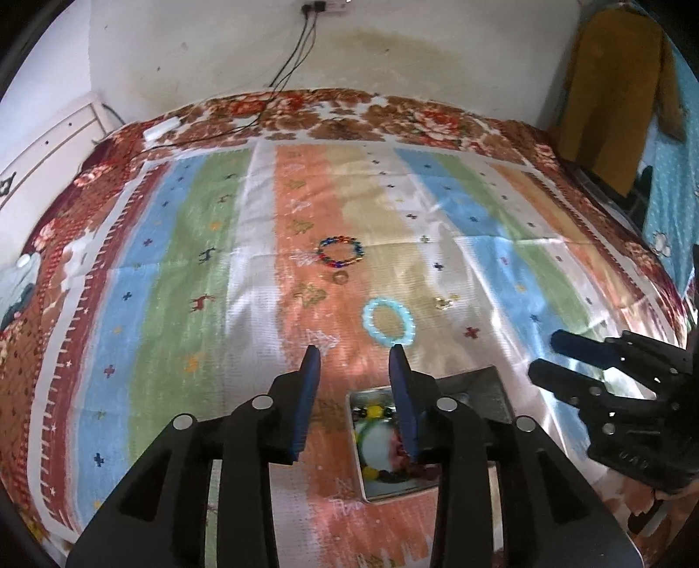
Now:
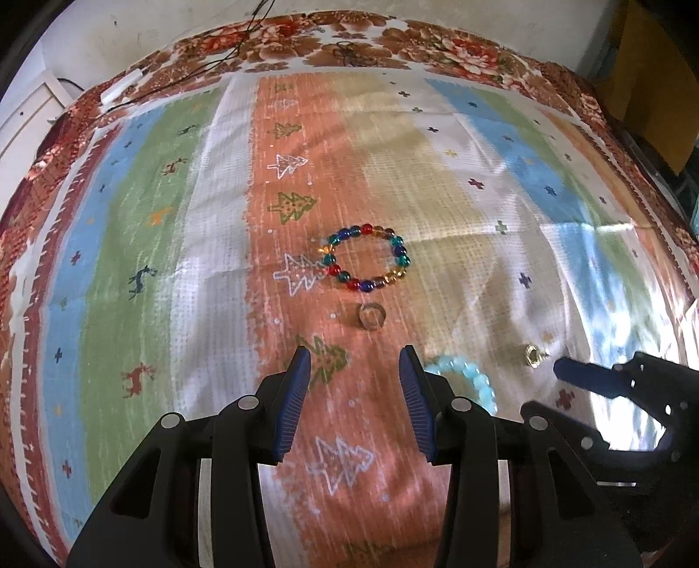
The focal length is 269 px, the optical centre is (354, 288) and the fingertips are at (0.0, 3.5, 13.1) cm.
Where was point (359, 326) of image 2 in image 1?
[334, 282]
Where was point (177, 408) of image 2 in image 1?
[227, 314]
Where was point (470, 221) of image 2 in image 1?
[403, 236]
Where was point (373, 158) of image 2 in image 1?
[348, 203]
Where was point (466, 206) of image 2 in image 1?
[402, 228]
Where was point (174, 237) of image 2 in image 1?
[229, 236]
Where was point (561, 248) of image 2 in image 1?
[471, 250]
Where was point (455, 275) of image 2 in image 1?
[390, 261]
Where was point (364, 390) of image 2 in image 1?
[335, 309]
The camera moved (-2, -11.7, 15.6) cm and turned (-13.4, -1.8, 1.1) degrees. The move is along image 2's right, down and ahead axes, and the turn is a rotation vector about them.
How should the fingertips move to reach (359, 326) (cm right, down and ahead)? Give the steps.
In image 1: (334, 282)
Lens distortion: small
With the camera's turn undone = (334, 282) rotated by (13.4, 1.8, -1.1) degrees = (341, 218)
Disparity in y = 218 - 326 = -108 px
Pixels from centre = 218 - 288 = -70 px
Depth = (focal length * move down - pixels from centre * move ahead) / disparity = (269 * (-11.7) - (-70) * 15.6) / (-108) = (-3147.3 - (-1092)) / (-108) = -2055.3 / (-108) = 19.0 cm
Right of the camera = (x - centre x) * depth / focal length = (359 - 354) * 19.0 / 269 = 0.4 cm
Down from the camera = (y - centre y) * depth / focal length = (326 - 288) * 19.0 / 269 = 2.7 cm
Offset = (right, down, depth) - fingertips = (0.4, 2.7, 19.0) - (0.0, 3.5, 13.1) = (0.4, -0.8, 5.9) cm
Between the fingers? no
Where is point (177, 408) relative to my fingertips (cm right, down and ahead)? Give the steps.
In image 1: (227, 314)
Lens distortion: too large to triangulate
Depth by eye ≈ 14.2 cm
Right of the camera ≈ -12.1 cm
Down from the camera ≈ 8.2 cm
Offset = (right, down, depth) - fingertips = (-12.1, 8.2, 14.2) - (0.0, 3.5, 13.1) = (-12.1, 4.7, 1.1) cm
Between the fingers? no
